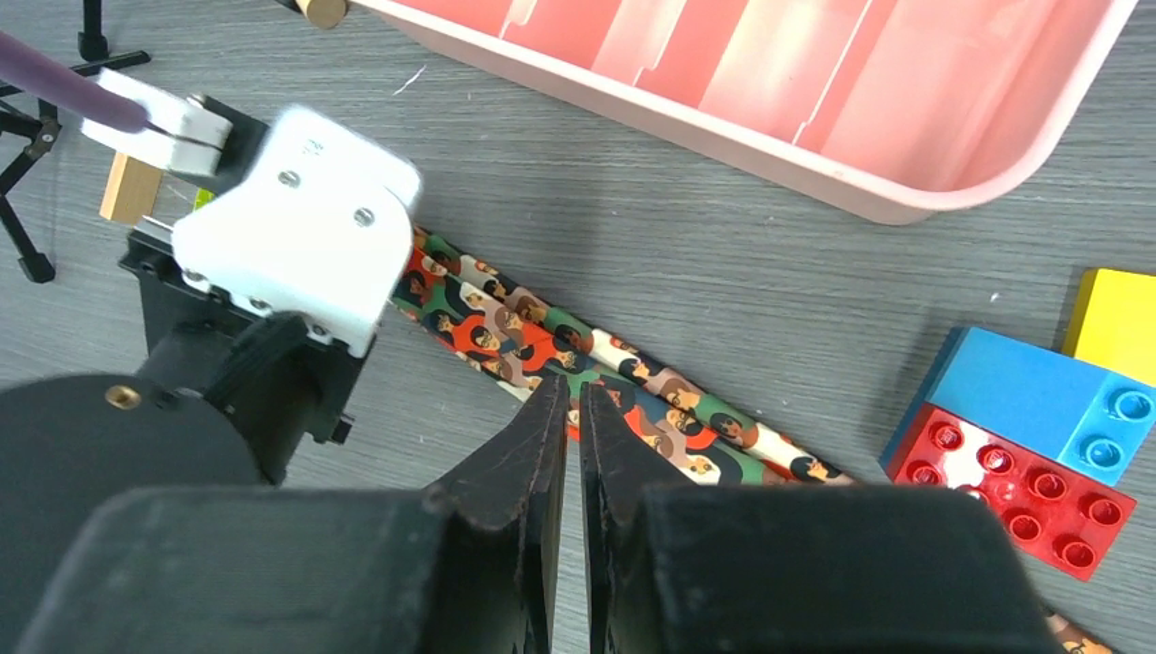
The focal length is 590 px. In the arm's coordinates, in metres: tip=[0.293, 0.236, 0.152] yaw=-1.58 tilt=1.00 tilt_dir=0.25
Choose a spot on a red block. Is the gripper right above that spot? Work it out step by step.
Red block: pixel (1061, 511)
Spot straight below the gripper: (681, 384)
Error right in the image ≈ 0.133 m
Error up in the image ≈ -0.040 m
Image right, in the arm's axes = (cos(yaw), sin(yaw)) = (cos(-1.58), sin(-1.58)) = (-0.009, -1.000)
Image up, in the arm's axes = (-sin(yaw), cos(yaw)) = (1.000, -0.009)
Move = error right × image right + error up × image up = 0.133 × (-0.009, -1.000) + (-0.040) × (1.000, -0.009) = (-0.041, -0.133) m
Target = tip + move = (0.293, 0.236) + (-0.041, -0.133) = (0.252, 0.103) m
Distance to move = √((-0.041)² + (-0.133)²) = 0.139 m
Lined up (within 0.02 m)? 0.139 ≥ 0.02, so no
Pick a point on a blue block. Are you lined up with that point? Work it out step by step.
Blue block: pixel (1069, 409)
Spot straight below the gripper: (681, 384)
Error right in the image ≈ 0.131 m
Error up in the image ≈ -0.005 m
Image right, in the arm's axes = (cos(yaw), sin(yaw)) = (cos(-1.58), sin(-1.58)) = (-0.009, -1.000)
Image up, in the arm's axes = (-sin(yaw), cos(yaw)) = (1.000, -0.009)
Move = error right × image right + error up × image up = 0.131 × (-0.009, -1.000) + (-0.005) × (1.000, -0.009) = (-0.006, -0.131) m
Target = tip + move = (0.293, 0.236) + (-0.006, -0.131) = (0.287, 0.105) m
Distance to move = √((-0.006)² + (-0.131)²) = 0.131 m
Lined up (within 0.02 m)? 0.131 ≥ 0.02, so no
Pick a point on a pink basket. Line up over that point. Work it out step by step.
Pink basket: pixel (889, 102)
Spot straight below the gripper: (681, 384)
Error right in the image ≈ 0.090 m
Error up in the image ≈ 0.120 m
Image right, in the arm's axes = (cos(yaw), sin(yaw)) = (cos(-1.58), sin(-1.58)) = (-0.009, -1.000)
Image up, in the arm's axes = (-sin(yaw), cos(yaw)) = (1.000, -0.009)
Move = error right × image right + error up × image up = 0.090 × (-0.009, -1.000) + 0.120 × (1.000, -0.009) = (0.119, -0.091) m
Target = tip + move = (0.293, 0.236) + (0.119, -0.091) = (0.412, 0.145) m
Distance to move = √(0.119² + (-0.091)²) = 0.150 m
Lined up already (within 0.02 m)? 0.150 ≥ 0.02, so no
